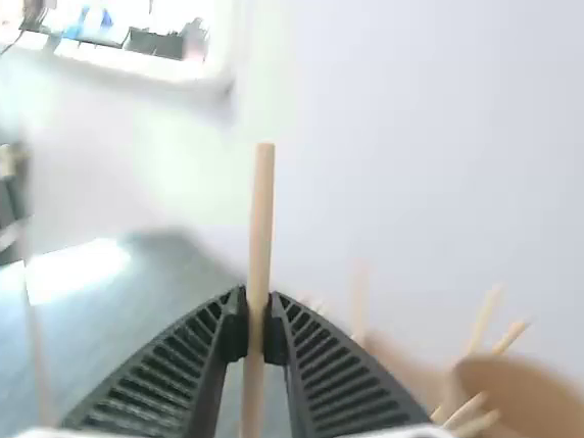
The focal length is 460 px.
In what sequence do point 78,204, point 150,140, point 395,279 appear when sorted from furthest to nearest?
point 78,204 → point 150,140 → point 395,279

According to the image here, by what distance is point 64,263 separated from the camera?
0.578 metres

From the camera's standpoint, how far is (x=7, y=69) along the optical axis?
50.51 inches

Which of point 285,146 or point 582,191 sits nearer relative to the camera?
point 582,191

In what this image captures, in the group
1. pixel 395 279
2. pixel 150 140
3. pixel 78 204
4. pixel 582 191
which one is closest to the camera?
pixel 582 191

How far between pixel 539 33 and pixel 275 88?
34.3cm

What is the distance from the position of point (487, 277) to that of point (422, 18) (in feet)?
0.955

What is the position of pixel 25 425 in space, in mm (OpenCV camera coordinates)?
(-214, 166, 372)

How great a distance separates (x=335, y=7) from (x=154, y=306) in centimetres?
41.8

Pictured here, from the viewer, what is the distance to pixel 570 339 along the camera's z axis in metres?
0.473

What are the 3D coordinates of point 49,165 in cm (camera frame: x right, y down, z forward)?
(-64.7, -14.2, 122.7)

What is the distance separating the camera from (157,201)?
0.917 m

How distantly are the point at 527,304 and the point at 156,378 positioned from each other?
491mm

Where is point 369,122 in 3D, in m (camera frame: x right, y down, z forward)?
(0.095, -0.120, 0.567)

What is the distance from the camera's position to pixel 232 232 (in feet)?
2.569

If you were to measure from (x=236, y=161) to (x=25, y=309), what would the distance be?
0.368 m

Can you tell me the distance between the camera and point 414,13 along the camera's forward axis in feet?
1.639

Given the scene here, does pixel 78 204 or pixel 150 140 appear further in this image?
pixel 78 204

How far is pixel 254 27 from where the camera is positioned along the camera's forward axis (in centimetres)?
65.6

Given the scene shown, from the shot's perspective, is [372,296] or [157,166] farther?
[157,166]

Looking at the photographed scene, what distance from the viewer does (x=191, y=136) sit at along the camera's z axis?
0.805m

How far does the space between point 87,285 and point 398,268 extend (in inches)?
14.89

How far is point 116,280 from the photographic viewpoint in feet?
1.840
